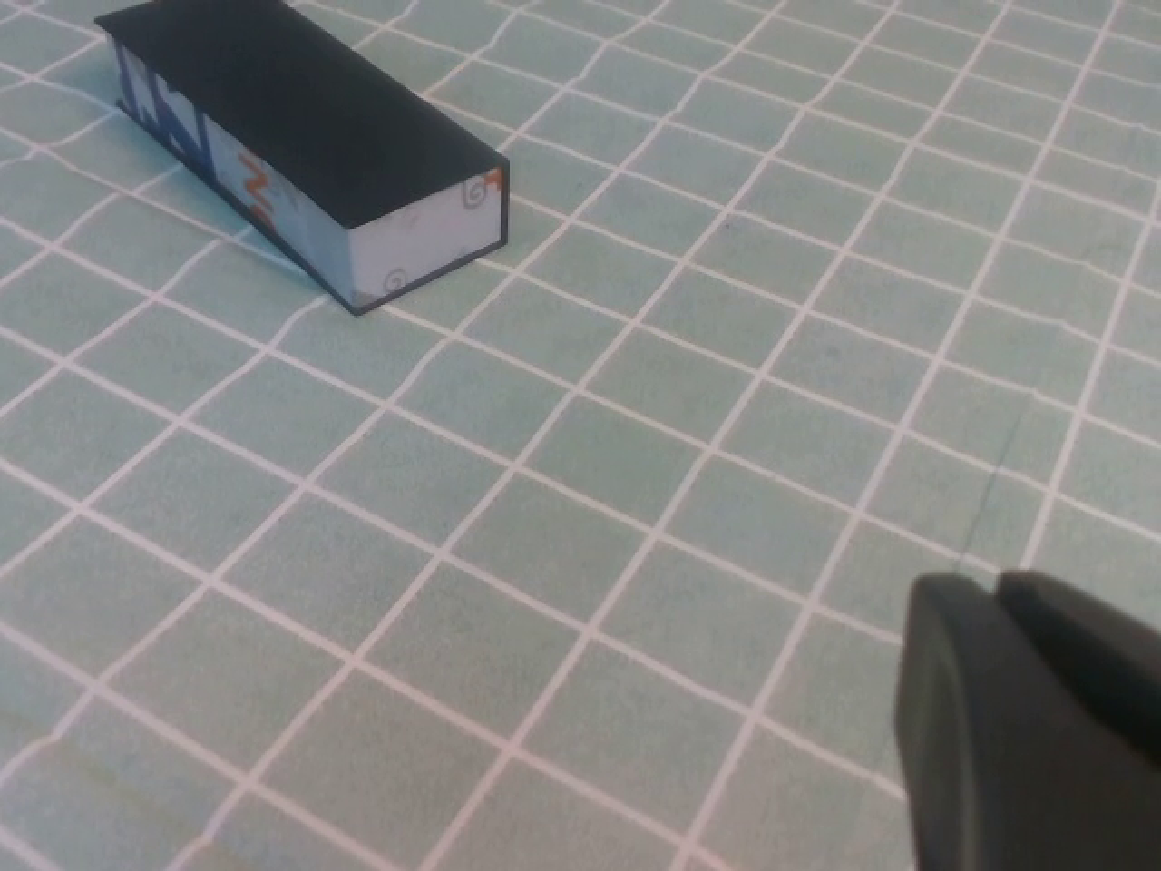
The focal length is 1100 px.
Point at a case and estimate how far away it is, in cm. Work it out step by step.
Position in the image: (311, 137)
Edges: (234, 205), (364, 58)
Span in pixels = √((364 − 234)² + (205 − 58)²) = 196 px
Actual span ≈ 7.7 cm
Depth = focal length × actual span ÷ span in pixels = 1100 × 7.7 ÷ 196 = 43.2 cm
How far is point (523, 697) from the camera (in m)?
0.290
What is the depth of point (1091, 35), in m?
0.575
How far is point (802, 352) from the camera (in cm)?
39.0
